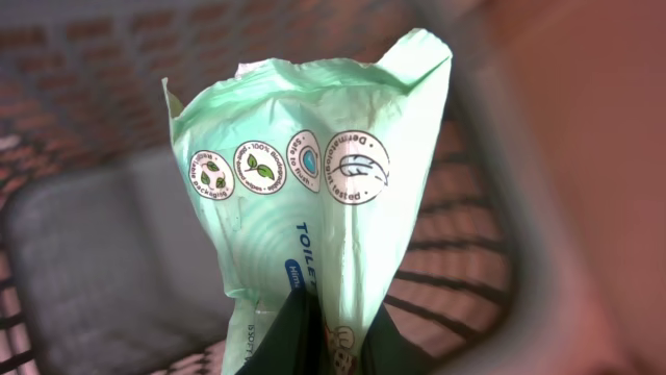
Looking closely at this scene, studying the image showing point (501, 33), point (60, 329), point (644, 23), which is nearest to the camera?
point (60, 329)

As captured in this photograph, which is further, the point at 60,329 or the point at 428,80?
the point at 60,329

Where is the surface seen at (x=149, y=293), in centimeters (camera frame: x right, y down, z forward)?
(-20.5, 11.6, 37.2)

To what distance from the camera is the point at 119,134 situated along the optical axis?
335mm

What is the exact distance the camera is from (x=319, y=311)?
0.253 ft

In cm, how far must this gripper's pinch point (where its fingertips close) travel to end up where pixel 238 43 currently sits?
24.8

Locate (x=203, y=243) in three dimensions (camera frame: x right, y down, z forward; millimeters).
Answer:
(-155, 64, 399)

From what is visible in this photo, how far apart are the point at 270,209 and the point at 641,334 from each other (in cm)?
72.5

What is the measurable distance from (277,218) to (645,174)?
59.9 cm

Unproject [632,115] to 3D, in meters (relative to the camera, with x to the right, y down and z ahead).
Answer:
(0.417, -0.103, 0.468)

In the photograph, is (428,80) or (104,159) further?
(104,159)

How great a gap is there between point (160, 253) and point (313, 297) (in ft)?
1.181

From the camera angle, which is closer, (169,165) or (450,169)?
(169,165)

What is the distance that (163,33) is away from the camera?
0.241 meters

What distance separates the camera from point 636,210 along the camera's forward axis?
0.497 metres

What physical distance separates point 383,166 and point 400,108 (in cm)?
1.3

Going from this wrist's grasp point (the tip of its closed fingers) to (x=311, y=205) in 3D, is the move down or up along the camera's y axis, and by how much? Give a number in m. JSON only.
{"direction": "up", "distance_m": 0.030}

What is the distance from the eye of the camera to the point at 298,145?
7.8cm

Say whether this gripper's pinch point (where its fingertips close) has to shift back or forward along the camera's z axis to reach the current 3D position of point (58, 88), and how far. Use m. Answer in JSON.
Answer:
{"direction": "forward", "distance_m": 0.154}

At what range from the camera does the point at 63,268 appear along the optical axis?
0.354 meters

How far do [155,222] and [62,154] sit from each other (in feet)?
0.366

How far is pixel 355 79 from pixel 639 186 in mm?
599

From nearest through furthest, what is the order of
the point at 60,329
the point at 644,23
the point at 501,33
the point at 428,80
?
1. the point at 428,80
2. the point at 60,329
3. the point at 644,23
4. the point at 501,33

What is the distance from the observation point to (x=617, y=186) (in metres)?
0.511

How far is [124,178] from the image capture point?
38.8 cm

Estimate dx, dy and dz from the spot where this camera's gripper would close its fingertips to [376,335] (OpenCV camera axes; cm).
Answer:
(0.9, -0.5, -3.1)

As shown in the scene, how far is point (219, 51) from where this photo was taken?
0.905 feet
